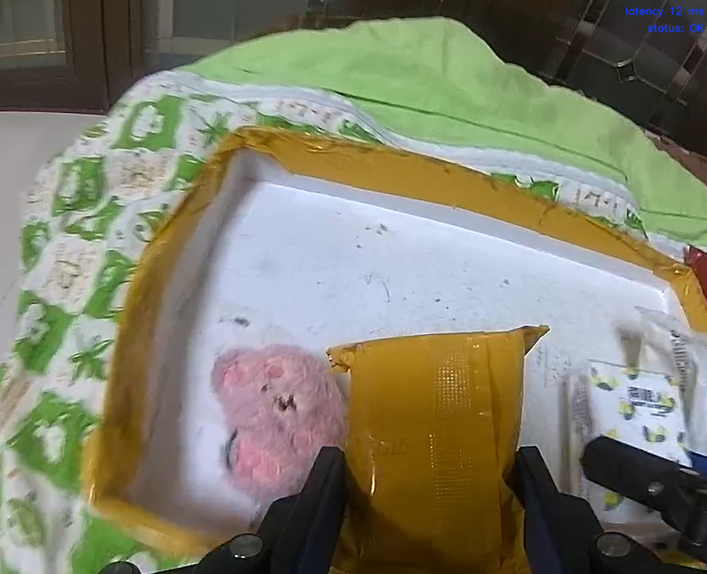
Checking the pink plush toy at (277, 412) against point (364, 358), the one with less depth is point (364, 358).
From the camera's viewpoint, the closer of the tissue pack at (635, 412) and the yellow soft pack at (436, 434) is the yellow soft pack.
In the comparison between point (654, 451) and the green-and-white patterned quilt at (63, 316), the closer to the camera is point (654, 451).
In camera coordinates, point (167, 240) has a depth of 17 centimetres.
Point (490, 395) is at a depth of 11 centimetres.
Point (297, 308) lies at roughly 21 centimetres from the camera.
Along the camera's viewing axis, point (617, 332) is 23 centimetres out.
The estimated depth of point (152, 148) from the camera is 24 centimetres.
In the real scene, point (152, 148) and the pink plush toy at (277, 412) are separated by 18 centimetres, point to point.
